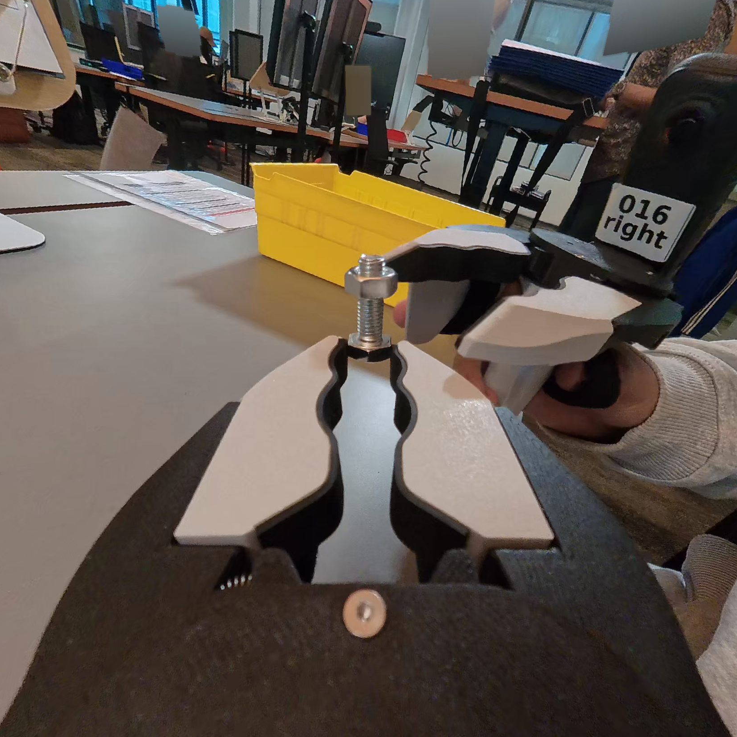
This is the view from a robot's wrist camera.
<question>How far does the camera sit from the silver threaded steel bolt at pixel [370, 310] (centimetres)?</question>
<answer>12.9 centimetres</answer>
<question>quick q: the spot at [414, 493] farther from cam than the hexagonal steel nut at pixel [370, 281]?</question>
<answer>No</answer>
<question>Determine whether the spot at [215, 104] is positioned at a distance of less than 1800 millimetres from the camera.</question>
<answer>No</answer>
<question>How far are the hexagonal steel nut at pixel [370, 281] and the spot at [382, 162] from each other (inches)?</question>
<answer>150.7 inches</answer>
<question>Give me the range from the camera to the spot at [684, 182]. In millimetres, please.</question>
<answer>161 millimetres</answer>
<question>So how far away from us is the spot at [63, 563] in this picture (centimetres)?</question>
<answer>15.1 centimetres</answer>
